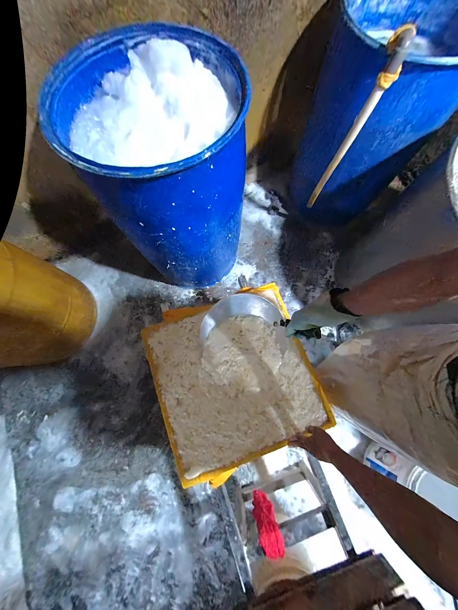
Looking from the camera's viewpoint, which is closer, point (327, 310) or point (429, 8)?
point (327, 310)

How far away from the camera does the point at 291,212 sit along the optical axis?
1.56 m

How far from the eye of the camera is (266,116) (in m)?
1.21

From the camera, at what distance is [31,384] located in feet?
4.30

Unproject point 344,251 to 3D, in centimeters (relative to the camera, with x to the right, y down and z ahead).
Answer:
(81.0, -37.3, 149.4)

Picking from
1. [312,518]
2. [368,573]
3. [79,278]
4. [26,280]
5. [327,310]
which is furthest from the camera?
[79,278]

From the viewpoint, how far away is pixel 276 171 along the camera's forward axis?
147.7 cm

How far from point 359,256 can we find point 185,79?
136.1cm

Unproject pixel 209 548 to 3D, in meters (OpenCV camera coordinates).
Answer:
(-0.100, 1.264, 1.106)

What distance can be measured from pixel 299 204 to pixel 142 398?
1.66 metres

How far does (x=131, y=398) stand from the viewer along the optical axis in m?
1.28

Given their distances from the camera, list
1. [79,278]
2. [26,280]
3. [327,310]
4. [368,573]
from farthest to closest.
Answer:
[79,278] → [26,280] → [368,573] → [327,310]

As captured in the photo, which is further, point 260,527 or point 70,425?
point 70,425

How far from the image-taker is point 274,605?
661 millimetres

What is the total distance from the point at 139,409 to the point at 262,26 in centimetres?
186.1

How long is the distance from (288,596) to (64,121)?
1.63 m

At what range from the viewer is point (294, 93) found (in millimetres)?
983

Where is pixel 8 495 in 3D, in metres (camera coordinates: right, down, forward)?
(-1.280, 1.104, 1.235)

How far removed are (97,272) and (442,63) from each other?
5.918ft

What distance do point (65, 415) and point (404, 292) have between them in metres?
1.71

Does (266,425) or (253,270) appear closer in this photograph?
(266,425)

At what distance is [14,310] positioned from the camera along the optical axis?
0.93 m

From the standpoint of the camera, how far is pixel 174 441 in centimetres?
73.3
